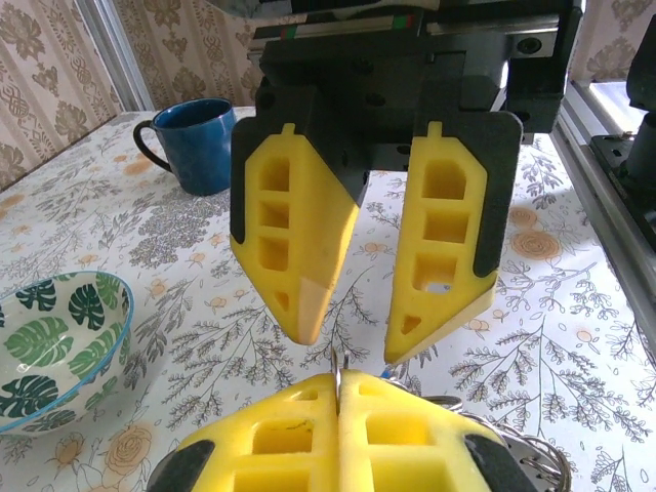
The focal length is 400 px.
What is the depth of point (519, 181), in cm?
41.5
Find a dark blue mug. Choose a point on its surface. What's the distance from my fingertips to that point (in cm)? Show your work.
Where the fingertips would meet: pixel (339, 392), depth: about 9.4 cm
Dark blue mug: pixel (192, 128), depth: about 40.5 cm
Ahead = object depth - fingertip depth = 40.5 - 9.4 = 31.1 cm
Right of the fingertips: about -14.4 cm
Down from the fingertips: about -15.5 cm
Straight-line distance = sqrt(ahead^2 + right^2 + down^2) = sqrt(31.1^2 + (-14.4)^2 + (-15.5)^2) = 37.6 cm
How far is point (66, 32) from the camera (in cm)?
63.9
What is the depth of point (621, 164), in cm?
39.5
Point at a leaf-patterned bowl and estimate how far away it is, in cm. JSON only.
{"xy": [65, 325], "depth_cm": 29.5}
